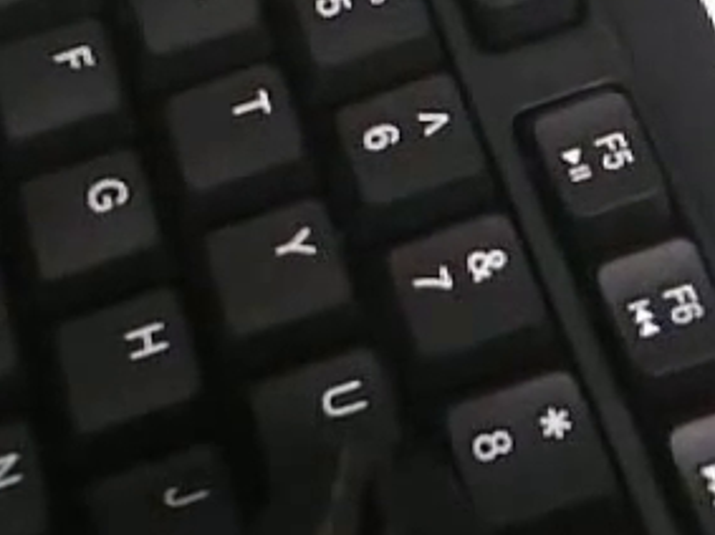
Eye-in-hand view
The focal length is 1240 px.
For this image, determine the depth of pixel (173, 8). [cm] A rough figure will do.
15
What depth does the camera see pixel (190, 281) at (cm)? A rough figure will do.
14
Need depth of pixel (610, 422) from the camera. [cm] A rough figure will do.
13
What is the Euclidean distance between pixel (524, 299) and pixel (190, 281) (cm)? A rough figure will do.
4
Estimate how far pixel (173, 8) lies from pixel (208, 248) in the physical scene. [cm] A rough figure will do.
3
